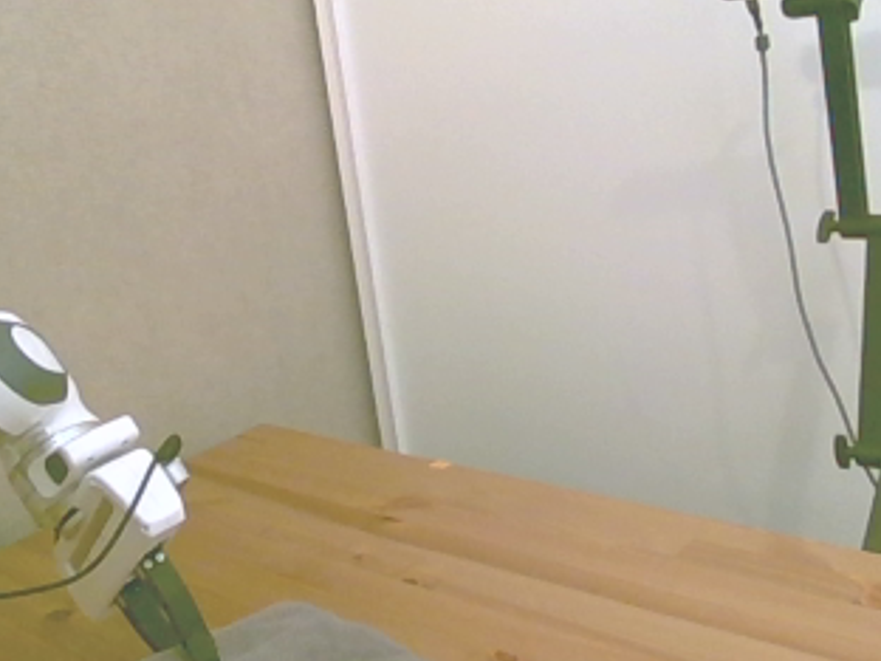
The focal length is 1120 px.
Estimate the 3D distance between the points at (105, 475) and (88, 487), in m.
0.03
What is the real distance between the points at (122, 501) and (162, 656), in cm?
15.2
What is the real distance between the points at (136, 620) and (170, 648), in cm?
3.6
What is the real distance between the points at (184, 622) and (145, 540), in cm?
7.7
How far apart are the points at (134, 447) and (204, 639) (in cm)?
16.0
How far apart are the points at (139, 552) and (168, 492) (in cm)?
5.4
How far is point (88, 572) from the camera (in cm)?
93.1
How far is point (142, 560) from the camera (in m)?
0.87
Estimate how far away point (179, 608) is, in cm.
87.3
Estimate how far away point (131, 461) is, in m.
0.86
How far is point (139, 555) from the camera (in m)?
0.87
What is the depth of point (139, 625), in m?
0.91
